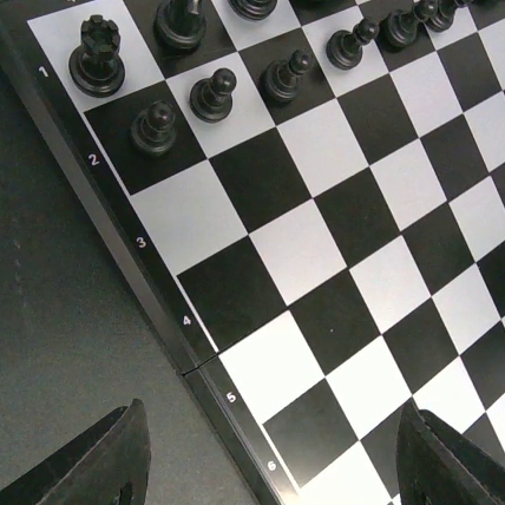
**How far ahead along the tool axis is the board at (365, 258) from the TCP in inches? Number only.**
4.2

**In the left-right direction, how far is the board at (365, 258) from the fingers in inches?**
right: 1.5

